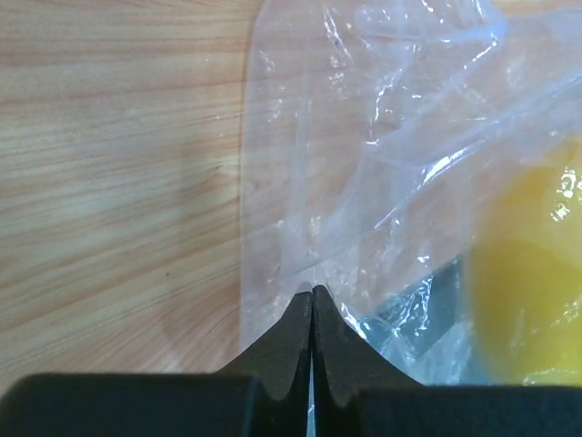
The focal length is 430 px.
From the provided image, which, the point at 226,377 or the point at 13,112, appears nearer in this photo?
the point at 226,377

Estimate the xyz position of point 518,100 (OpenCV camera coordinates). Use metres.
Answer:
(0.130, -0.067, 0.242)

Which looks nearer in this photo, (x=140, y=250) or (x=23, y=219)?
(x=23, y=219)

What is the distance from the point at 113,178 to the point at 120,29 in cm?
4.2

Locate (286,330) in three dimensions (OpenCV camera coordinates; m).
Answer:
(-0.001, 0.026, 0.099)

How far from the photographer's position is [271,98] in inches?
6.25

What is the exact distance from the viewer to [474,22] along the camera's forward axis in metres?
0.212

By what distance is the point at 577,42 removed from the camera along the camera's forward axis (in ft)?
0.915

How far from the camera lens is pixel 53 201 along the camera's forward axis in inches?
4.82

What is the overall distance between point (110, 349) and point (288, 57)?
4.60 inches

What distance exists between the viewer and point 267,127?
0.524ft

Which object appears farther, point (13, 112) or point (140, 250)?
point (140, 250)

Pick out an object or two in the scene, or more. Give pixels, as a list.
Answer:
- blurred fake lemon [574,265]

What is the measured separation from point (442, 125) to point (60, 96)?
0.520 feet

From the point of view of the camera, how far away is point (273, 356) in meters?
0.084

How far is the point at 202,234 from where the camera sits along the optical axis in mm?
152

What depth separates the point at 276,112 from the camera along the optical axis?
0.161 meters
